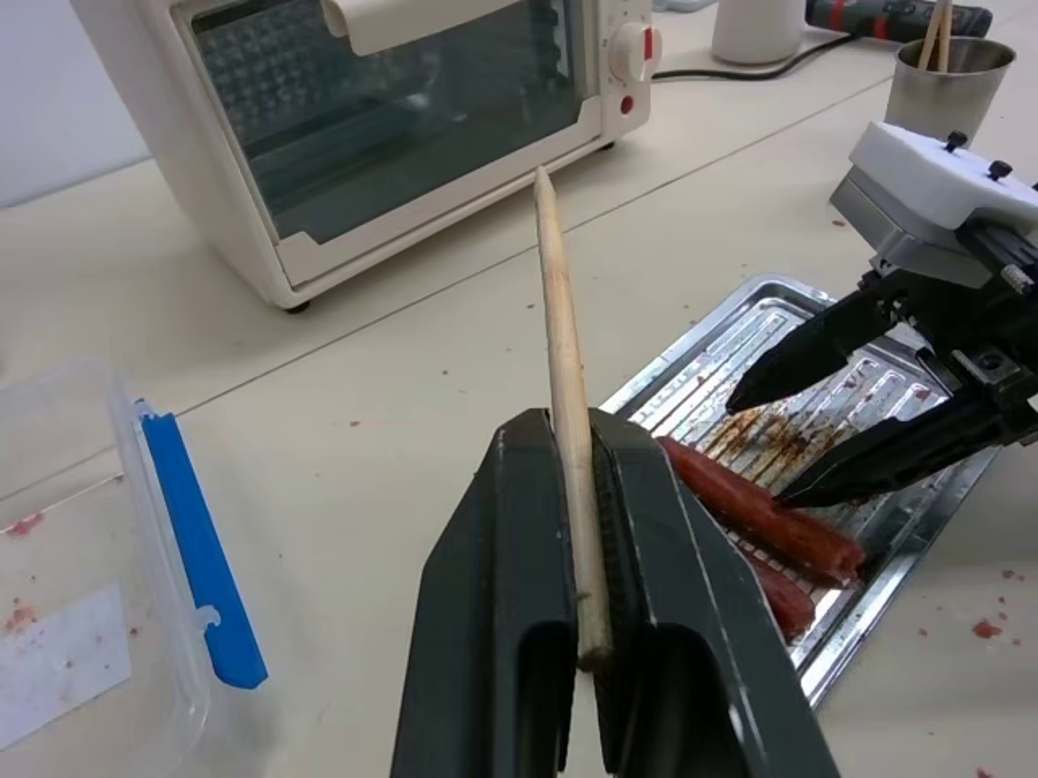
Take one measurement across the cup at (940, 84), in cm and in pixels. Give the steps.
Real size: about 5.6 cm
Opposite edges: (894, 76), (995, 94)
Size in the image = sqrt((995 - 894)^2 + (94 - 76)^2) = 103 px
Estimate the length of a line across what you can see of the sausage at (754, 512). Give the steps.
Real size: about 1.9 cm
Opposite edges: (743, 532), (766, 493)
Size in the image = sqrt((766 - 743)^2 + (532 - 493)^2) = 45 px
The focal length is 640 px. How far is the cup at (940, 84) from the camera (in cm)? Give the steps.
Distance from the camera = focal length * real size / size in the image = 640 * 5.6 / 103 = 34.8 cm
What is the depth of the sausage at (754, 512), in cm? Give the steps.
Distance from the camera = focal length * real size / size in the image = 640 * 1.9 / 45 = 27.0 cm
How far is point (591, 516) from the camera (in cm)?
7.4
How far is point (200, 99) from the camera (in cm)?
30.2
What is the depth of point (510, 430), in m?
0.084
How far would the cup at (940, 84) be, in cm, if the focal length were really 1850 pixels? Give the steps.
Distance from the camera = focal length * real size / size in the image = 1850 * 5.6 / 103 = 100.6 cm
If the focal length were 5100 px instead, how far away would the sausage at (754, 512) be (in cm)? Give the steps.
Distance from the camera = focal length * real size / size in the image = 5100 * 1.9 / 45 = 215.3 cm
